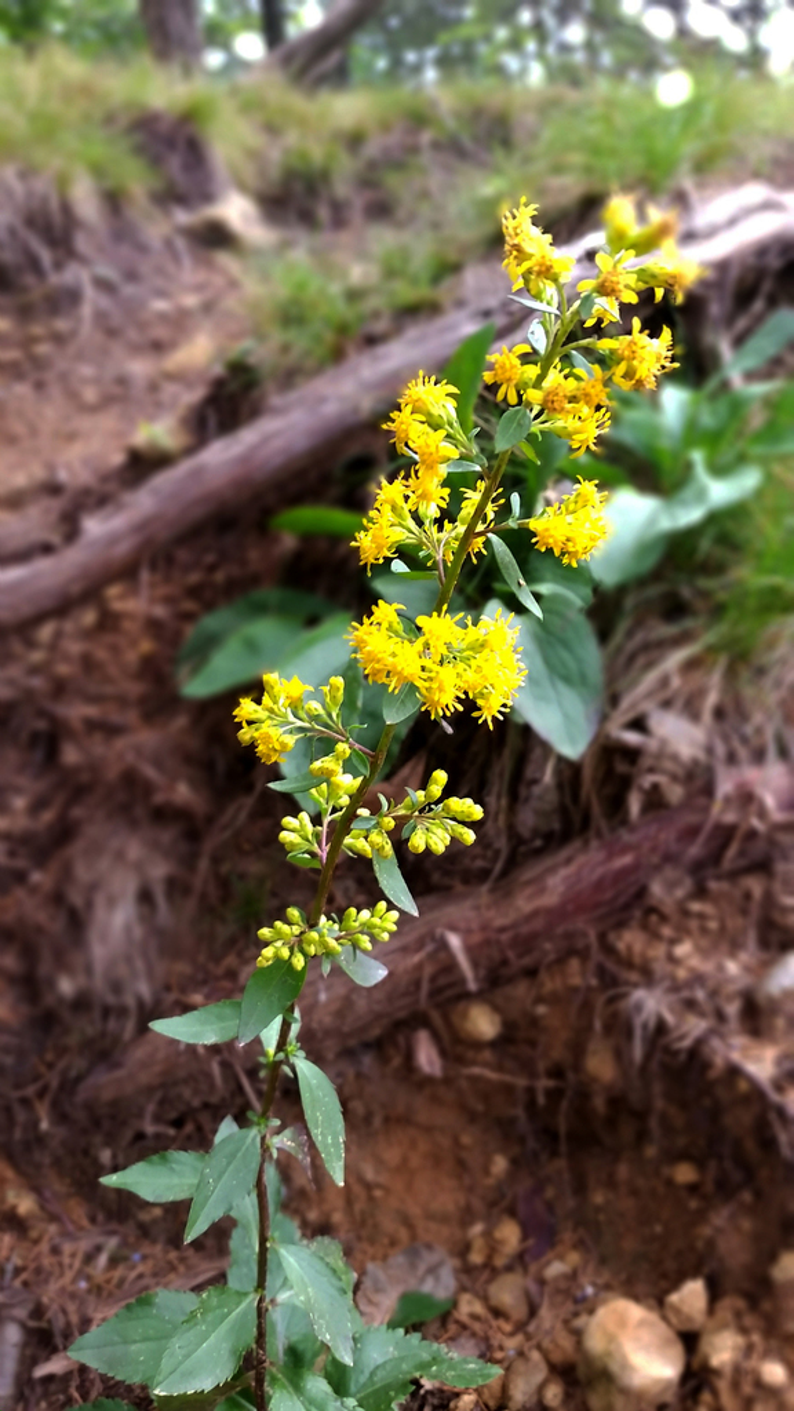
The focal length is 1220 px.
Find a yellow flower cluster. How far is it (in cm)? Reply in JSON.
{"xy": [443, 659], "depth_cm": 42.2}
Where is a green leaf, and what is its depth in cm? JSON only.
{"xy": [561, 678], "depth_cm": 64.1}
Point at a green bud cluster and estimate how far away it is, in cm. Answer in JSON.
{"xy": [324, 934], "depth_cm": 44.0}
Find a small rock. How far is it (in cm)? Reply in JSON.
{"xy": [230, 223], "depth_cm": 146.3}
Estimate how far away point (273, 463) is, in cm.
97.7
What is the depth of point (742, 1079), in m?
0.669
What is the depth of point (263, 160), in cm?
163.7
